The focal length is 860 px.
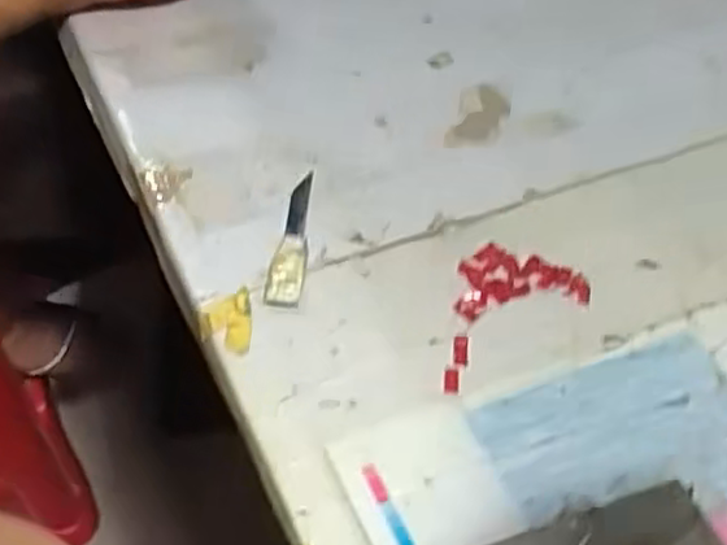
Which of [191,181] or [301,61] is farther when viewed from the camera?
[301,61]

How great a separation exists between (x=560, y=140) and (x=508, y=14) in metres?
0.104

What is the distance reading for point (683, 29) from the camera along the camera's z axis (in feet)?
1.619

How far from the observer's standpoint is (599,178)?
1.392 feet

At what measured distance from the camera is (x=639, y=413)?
33.8 centimetres

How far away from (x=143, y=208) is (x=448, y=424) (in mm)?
176

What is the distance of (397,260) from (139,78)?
7.24 inches

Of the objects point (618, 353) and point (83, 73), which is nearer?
point (618, 353)

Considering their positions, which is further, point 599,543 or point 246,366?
point 246,366

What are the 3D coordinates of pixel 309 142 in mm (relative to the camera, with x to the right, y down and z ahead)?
(-27, -65, 425)

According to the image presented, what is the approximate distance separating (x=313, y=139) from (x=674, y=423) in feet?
0.682

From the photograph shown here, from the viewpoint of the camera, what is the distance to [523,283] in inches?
14.87

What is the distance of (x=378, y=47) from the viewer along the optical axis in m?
0.476

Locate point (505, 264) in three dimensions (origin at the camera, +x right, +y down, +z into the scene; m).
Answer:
(0.061, -0.004, 0.381)

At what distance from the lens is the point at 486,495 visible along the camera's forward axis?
31.1 cm

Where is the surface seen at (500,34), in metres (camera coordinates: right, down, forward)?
(0.077, -0.136, 0.492)

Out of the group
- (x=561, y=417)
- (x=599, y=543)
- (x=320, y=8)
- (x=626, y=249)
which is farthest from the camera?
(x=320, y=8)

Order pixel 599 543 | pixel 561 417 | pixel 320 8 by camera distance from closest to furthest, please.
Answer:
pixel 599 543 → pixel 561 417 → pixel 320 8

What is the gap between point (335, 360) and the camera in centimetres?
34.4

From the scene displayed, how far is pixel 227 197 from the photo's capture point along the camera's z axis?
394 mm

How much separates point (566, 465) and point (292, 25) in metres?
0.289

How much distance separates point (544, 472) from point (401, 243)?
119 millimetres

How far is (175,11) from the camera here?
0.490 m
